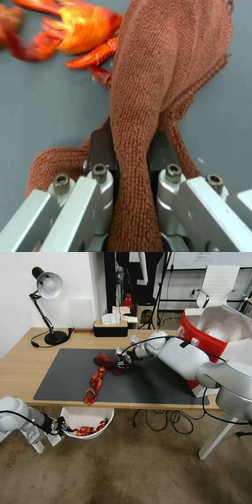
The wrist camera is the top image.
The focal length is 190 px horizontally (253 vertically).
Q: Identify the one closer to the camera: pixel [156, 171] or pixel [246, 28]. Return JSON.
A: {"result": "pixel [156, 171]"}
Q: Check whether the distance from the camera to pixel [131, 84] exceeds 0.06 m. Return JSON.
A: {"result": true}
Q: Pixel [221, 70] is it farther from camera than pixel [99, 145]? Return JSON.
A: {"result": true}
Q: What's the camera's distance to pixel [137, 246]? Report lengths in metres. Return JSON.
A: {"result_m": 0.086}
